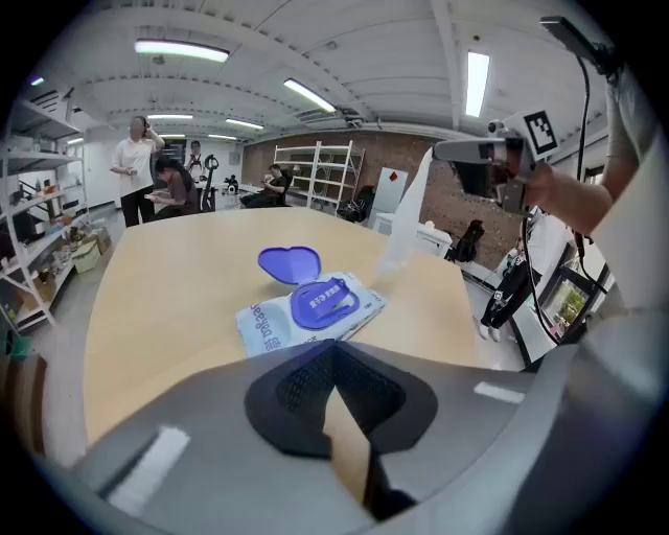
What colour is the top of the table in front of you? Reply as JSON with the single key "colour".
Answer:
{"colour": "light tan"}
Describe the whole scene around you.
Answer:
A light wooden table stands in a bright room with a white ceiling, strip lights and a brick wall, and a pack of wipes with its purple lid open lies on it. On the right, a hand holds another gripper device with a white wipe hanging from it. Several people are in the background, along with white shelving units.
Which is nearer to the camera, would you say: the surface at (438, 327) or the surface at (312, 163)? Use a full sentence.
Answer:
Looking at the surface at (438, 327) and the surface at (312, 163), the camera sits closer to the surface at (438, 327).
camera distance: the surface at (233, 168) less than the surface at (419, 338)?
Answer:
No
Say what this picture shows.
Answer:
A wide-angle view from a gripper shows an open pack of wipes on a table while a second hand-held gripper holds up a white wipe, with people and shelves in the room behind.
How far into the scene is the pack at (308, 310), counting from the camera? Use a full sentence.
Answer:
Seen from the camera, the pack at (308, 310) lies at a depth of 0.20 m.
